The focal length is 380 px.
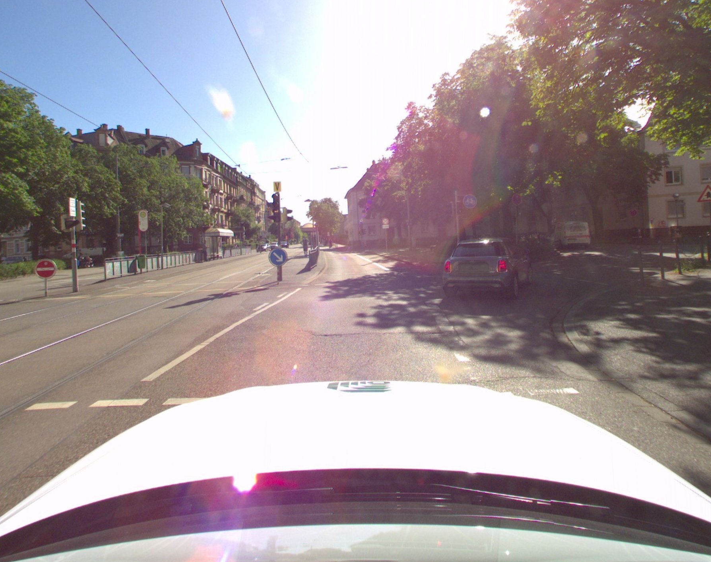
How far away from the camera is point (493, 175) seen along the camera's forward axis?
68.8 ft

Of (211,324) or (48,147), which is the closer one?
(211,324)

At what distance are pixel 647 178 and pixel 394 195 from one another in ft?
87.2

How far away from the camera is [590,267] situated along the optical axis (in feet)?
48.9

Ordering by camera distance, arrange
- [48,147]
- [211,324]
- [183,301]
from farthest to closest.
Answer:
[48,147] > [183,301] > [211,324]

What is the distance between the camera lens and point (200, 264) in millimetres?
27538

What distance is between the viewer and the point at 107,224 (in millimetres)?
38670

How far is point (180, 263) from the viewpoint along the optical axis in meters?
27.3

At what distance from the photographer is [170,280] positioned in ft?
56.3

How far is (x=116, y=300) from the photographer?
11.2m

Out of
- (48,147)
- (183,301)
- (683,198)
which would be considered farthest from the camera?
(683,198)

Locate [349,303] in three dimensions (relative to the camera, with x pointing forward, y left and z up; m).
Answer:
(9.30, 0.15, -0.49)

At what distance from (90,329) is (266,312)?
10.5 ft

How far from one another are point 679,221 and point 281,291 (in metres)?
39.8

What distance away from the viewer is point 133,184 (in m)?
39.5

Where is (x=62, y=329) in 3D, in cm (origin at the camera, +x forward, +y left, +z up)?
(747, 557, -88)

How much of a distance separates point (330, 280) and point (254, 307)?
18.7ft

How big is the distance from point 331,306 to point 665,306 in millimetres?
6495

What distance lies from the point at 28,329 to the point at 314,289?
6.78m

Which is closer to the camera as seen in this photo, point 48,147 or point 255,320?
point 255,320

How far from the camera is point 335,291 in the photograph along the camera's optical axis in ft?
37.4

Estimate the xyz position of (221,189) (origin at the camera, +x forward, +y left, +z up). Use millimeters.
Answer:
(77306, 27460, 18512)

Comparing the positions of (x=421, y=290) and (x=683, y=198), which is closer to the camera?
(x=421, y=290)
